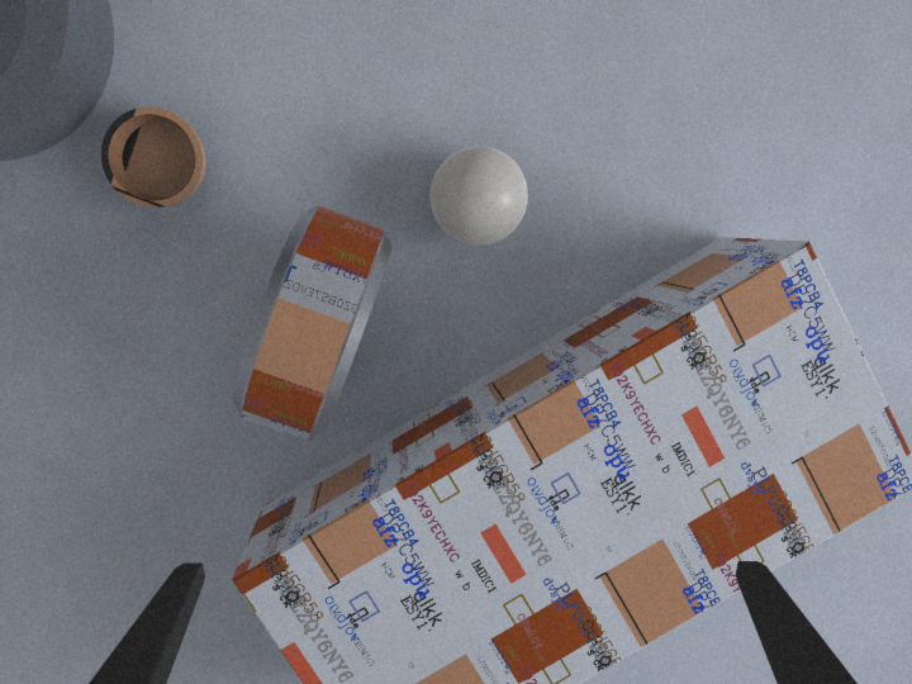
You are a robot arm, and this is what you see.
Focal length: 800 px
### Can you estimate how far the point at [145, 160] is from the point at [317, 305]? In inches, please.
4.8

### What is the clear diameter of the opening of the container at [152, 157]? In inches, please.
1.3

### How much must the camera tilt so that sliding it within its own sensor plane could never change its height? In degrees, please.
10

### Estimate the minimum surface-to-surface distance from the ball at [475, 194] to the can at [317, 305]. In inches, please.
0.9

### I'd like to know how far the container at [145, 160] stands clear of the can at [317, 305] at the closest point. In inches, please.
1.8

